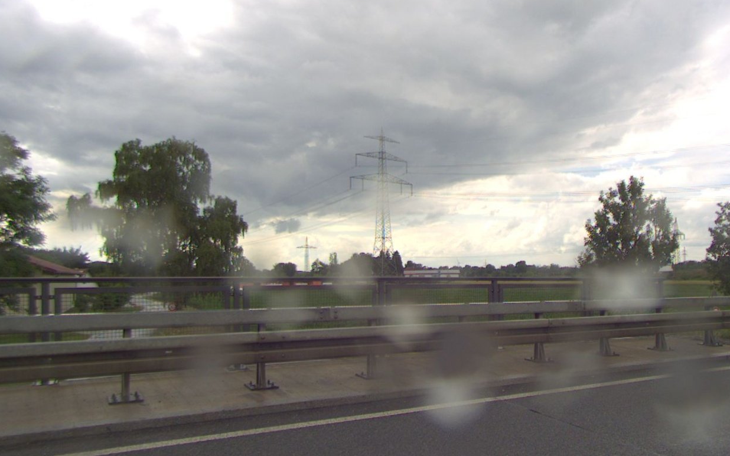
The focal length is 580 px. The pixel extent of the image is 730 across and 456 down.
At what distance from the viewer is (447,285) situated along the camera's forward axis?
868cm

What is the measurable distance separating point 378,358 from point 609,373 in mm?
3088

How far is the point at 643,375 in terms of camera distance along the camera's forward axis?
23.4 feet

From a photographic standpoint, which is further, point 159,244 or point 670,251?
point 159,244

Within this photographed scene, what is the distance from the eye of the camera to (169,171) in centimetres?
4707

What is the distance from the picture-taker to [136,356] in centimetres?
560

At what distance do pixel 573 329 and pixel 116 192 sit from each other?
139 ft

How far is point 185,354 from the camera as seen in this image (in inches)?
227

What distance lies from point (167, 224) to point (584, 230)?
3151cm

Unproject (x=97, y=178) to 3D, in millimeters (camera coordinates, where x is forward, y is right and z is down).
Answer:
(44158, -19308, -3396)

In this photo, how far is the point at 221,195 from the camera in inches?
1917

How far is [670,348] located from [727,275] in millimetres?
41569

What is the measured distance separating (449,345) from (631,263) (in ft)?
117

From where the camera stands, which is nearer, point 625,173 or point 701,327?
point 701,327

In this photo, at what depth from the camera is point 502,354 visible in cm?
818

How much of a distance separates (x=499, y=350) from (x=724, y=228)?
4466cm

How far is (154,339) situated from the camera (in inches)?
221

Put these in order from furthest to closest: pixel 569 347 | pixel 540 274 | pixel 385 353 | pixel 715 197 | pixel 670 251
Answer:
pixel 715 197 → pixel 670 251 → pixel 540 274 → pixel 569 347 → pixel 385 353

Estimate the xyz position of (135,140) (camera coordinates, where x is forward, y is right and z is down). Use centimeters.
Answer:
(5076, -1908, -697)

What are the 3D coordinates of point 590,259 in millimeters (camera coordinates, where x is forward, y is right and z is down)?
(40408, 16186, 2174)

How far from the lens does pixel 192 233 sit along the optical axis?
154 ft

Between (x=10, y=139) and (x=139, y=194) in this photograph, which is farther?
(x=139, y=194)

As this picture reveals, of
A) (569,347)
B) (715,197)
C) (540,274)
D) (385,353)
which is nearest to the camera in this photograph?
(385,353)
